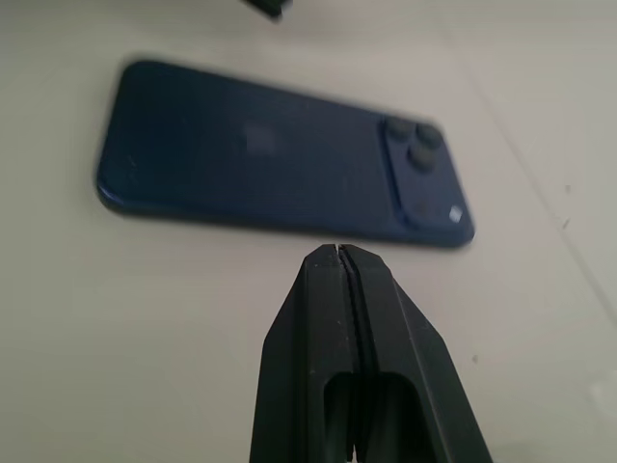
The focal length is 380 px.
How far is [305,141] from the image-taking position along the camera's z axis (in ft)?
0.571

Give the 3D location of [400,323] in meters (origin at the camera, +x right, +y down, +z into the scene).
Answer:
(0.017, 0.016, 0.065)

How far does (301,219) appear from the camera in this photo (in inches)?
6.05

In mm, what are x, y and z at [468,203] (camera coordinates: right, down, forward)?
(87, -15, 201)

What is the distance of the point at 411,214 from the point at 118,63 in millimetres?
148

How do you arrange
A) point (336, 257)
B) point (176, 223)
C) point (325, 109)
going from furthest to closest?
1. point (325, 109)
2. point (176, 223)
3. point (336, 257)

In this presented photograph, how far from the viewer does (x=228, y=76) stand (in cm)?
17.4

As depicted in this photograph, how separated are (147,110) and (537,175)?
0.228 m

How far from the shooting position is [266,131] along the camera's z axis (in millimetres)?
168

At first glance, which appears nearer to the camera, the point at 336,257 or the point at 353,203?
the point at 336,257

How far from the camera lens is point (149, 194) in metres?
0.134

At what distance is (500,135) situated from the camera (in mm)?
247

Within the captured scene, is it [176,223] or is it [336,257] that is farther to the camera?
[176,223]

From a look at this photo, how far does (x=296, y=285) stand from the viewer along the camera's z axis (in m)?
0.076

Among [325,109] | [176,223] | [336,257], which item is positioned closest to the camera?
[336,257]

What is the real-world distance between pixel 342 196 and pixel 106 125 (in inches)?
3.94

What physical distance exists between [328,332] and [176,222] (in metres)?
0.093

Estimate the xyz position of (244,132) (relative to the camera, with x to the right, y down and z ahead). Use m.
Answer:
(-0.025, -0.042, 0.163)

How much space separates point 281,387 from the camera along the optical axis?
0.190 feet

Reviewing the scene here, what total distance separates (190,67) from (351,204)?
0.309 ft

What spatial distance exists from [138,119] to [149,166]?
2.3 centimetres

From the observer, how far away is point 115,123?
0.143 meters
